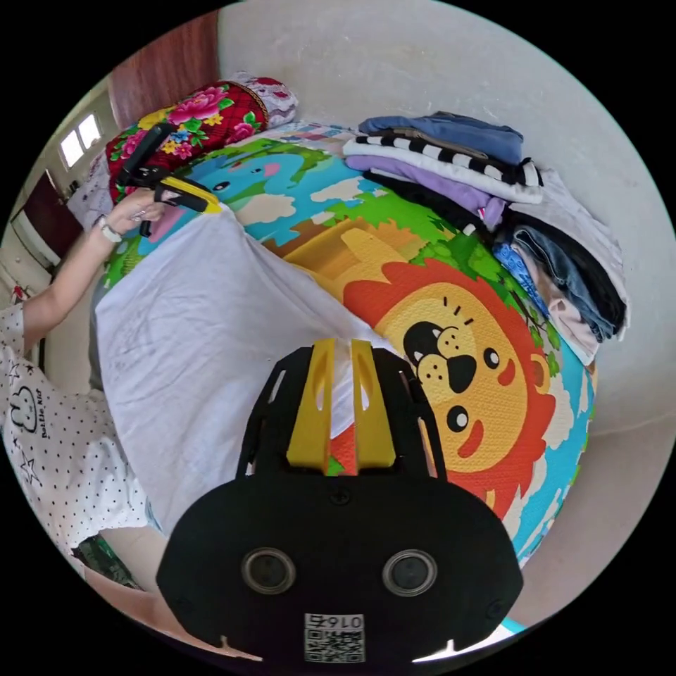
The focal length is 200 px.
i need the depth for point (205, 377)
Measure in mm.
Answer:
Point (205, 377) has a depth from the camera of 199mm.
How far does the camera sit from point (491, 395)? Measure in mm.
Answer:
The distance from the camera to point (491, 395) is 213mm.
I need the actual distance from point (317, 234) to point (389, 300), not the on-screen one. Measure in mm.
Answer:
Going straight from point (317, 234) to point (389, 300) covers 164mm.
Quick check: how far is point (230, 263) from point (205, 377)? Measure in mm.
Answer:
Straight-line distance, point (230, 263) to point (205, 377): 163mm.
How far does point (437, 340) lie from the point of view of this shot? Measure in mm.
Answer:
The distance between the camera and point (437, 340) comes out to 238mm.
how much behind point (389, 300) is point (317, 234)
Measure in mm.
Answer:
The range offset of point (317, 234) beyond point (389, 300) is 41mm.
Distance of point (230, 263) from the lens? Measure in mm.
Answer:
Relative to the camera, point (230, 263) sits at a depth of 249mm.
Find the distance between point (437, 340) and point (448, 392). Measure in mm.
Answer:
The 3D distance between point (437, 340) and point (448, 392) comes to 68mm.
